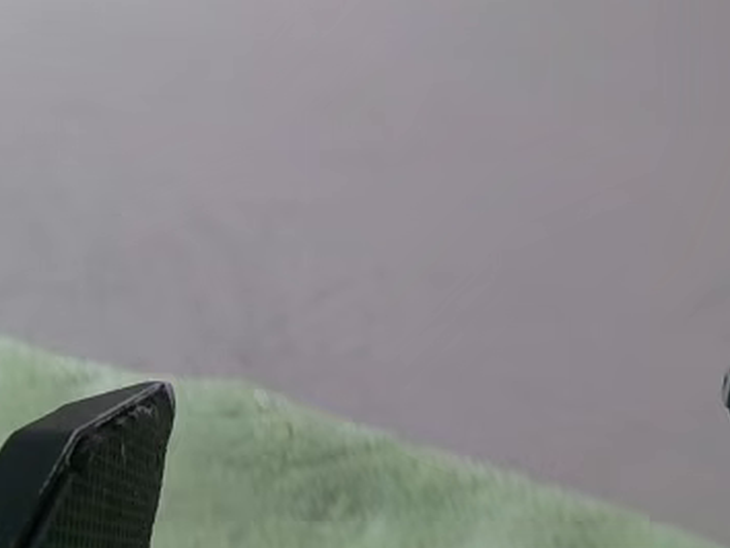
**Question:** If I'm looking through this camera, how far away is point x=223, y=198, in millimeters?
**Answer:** 295 mm

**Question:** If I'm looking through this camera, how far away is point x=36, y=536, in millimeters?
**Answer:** 63 mm

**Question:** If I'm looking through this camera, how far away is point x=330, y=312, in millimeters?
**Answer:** 230 mm

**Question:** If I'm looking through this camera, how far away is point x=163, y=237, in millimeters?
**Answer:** 280 mm

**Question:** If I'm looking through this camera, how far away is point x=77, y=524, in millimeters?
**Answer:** 70 mm

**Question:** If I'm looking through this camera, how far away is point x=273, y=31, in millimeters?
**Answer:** 430 mm

